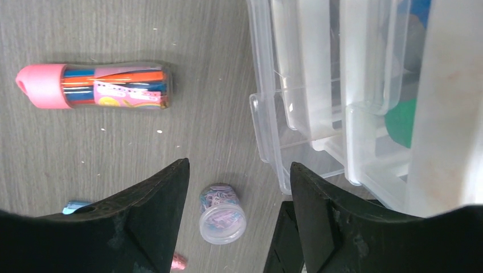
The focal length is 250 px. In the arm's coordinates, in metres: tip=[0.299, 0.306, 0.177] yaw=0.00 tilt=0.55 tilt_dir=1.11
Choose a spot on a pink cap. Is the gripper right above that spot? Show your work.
Pink cap: pixel (39, 77)
Spot straight below the gripper: (205, 100)
Gap right in the picture ≈ -0.148 m
Gap up in the picture ≈ 0.039 m
Picture right, in the arm's axes = (cos(yaw), sin(yaw)) = (cos(0.00), sin(0.00)) = (1.000, 0.000)
Picture up, in the arm's axes = (-sin(yaw), cos(yaw)) = (0.000, 1.000)
Move = gap right * picture right + gap up * picture up = -0.148 * (1.000, 0.000) + 0.039 * (0.000, 1.000) = (-0.148, 0.039) m
Target = tip + move = (0.299, 0.306) + (-0.148, 0.039) = (0.151, 0.345) m
Length of the move = sqrt((-0.148)^2 + 0.039^2) = 0.153 m
Lined up (within 0.02 m)? 0.153 >= 0.02, so no
